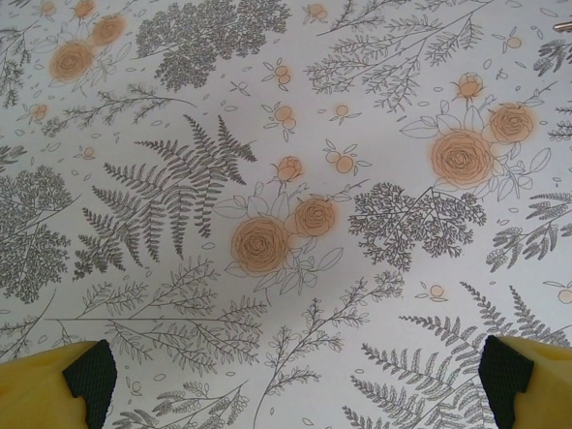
How far off is the white table cover near [267, 82] from whoever took this picture, in centimetres? Roughly is fine. Digits only.
29

What distance is the spot at pixel [490, 68] from the camera at, in centimetres? Roughly is fine. Digits only.
27

Along the viewing direction, how far away is the spot at pixel [358, 154], in centimetres? Roughly is fine. Digits only.
26

I'd like the distance from the camera to the spot at pixel [444, 333]. [centimetres] Roughly is fine. Digits only.
22

What's the distance from my viewpoint to the spot at pixel [5, 306], in centimetres? Roughly is fine. Digits only.
27

